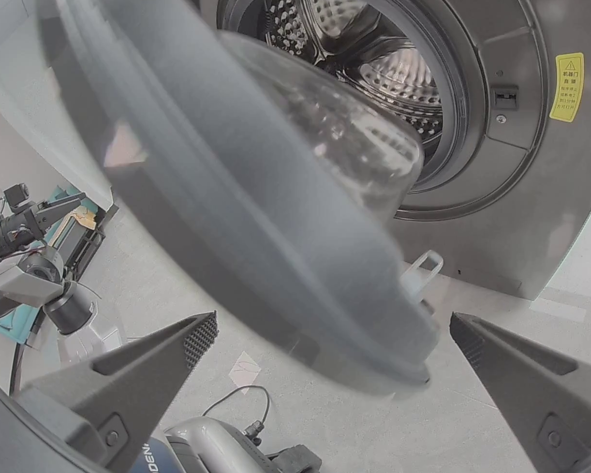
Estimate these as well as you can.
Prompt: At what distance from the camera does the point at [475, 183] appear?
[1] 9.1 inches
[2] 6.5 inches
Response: [1] 9.1 inches

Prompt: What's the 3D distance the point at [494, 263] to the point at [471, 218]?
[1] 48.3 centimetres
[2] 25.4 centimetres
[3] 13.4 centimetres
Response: [3] 13.4 centimetres

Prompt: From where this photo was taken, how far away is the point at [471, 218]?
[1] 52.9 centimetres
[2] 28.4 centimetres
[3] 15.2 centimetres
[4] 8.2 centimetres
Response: [2] 28.4 centimetres

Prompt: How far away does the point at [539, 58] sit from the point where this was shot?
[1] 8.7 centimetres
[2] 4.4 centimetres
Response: [1] 8.7 centimetres

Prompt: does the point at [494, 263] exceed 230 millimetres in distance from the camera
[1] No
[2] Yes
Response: [2] Yes

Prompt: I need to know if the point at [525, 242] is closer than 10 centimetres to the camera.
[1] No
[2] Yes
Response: [1] No

